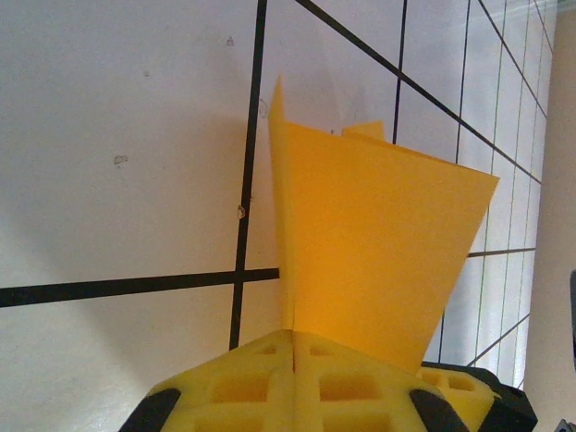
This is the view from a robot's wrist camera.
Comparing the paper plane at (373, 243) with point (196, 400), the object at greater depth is the paper plane at (373, 243).
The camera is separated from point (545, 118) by 56 cm.
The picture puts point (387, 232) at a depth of 12 cm.
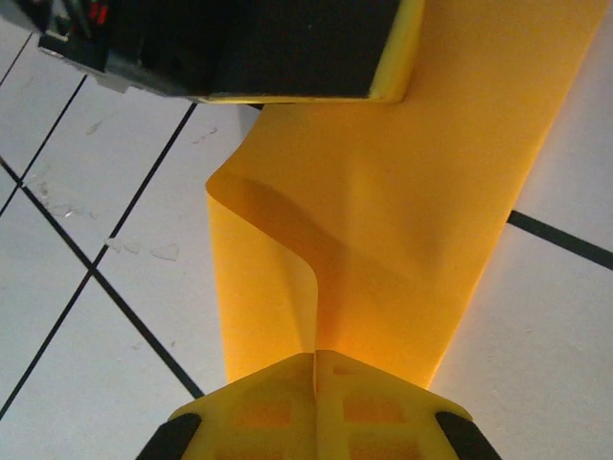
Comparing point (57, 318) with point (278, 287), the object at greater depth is point (57, 318).
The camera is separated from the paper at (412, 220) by 11 cm.
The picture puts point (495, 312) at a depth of 10 cm.
